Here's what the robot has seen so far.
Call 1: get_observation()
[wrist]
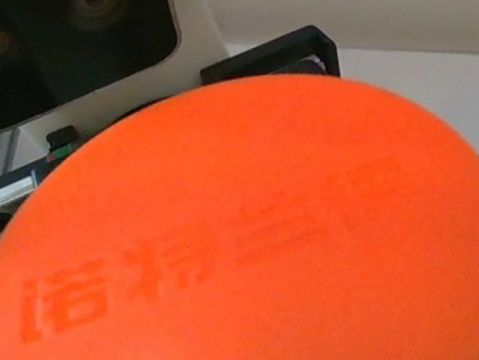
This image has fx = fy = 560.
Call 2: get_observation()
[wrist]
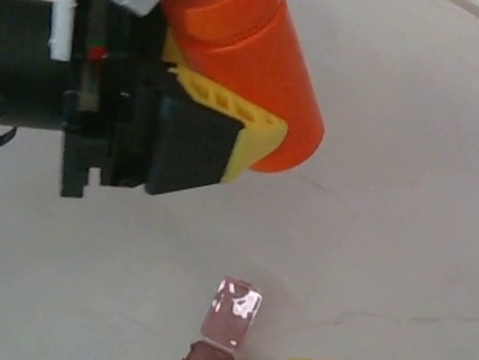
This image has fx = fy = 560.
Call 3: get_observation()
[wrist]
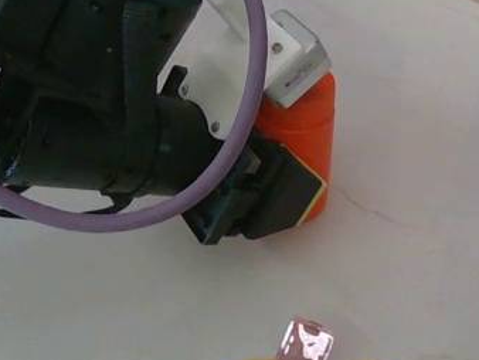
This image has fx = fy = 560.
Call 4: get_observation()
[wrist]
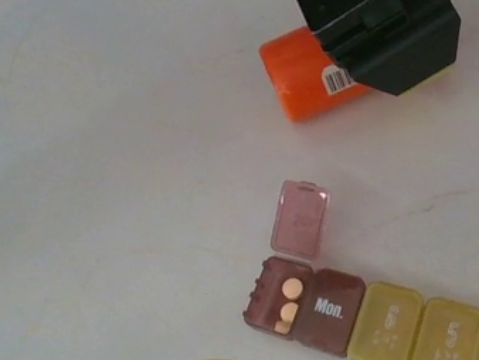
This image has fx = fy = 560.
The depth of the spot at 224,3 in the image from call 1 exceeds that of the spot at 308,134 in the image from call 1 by 63.0 cm.
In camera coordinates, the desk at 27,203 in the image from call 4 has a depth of 40.1 cm.
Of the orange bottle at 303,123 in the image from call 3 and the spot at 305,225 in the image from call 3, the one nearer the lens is the orange bottle at 303,123 in the image from call 3.
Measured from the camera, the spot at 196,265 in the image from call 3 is 39.9 cm away.
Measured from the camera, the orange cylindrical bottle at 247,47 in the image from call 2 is 23.2 cm away.
